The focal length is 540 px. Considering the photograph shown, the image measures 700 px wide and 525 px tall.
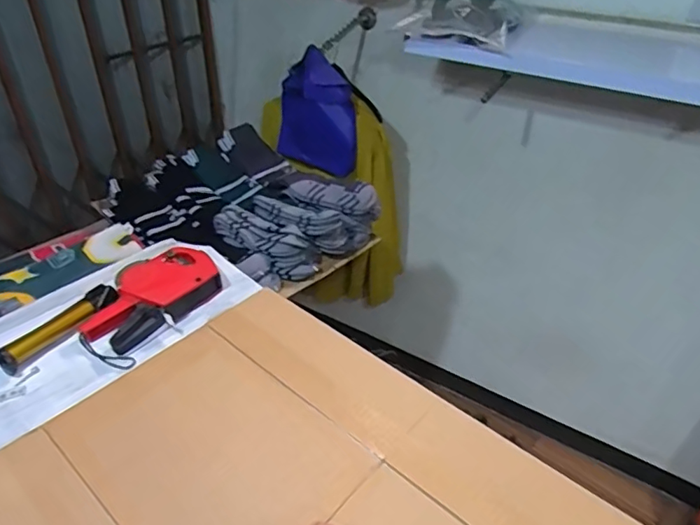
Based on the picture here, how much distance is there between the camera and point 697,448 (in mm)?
1574

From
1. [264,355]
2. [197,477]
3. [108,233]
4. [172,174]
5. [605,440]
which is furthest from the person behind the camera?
[605,440]

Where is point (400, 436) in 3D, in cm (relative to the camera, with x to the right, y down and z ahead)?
(6.3, 21.7, 68.0)

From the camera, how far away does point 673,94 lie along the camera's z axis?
1375 millimetres

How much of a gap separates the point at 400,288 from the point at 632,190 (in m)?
0.823

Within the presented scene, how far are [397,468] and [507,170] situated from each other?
122.5cm

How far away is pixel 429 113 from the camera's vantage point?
1780 mm

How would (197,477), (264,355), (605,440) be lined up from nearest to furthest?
1. (197,477)
2. (264,355)
3. (605,440)

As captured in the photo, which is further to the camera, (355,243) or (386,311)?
(386,311)

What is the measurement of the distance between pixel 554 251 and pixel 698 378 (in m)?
0.528

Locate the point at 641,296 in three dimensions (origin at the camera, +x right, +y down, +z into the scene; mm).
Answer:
(864, 101, 1614)

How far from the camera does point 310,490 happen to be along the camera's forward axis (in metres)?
0.622

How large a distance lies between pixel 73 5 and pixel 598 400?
89.48 inches

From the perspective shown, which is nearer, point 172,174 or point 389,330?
point 172,174

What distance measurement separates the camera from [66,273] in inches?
44.41

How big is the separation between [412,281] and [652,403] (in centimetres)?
83.5

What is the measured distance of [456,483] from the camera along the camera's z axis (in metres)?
0.635

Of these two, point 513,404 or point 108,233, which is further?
point 513,404

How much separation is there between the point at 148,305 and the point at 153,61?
1629 millimetres

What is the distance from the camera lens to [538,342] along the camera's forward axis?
6.080ft

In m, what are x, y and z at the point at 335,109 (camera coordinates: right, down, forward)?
(-0.041, -0.439, 1.563)

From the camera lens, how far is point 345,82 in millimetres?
1514

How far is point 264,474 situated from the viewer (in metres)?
0.636
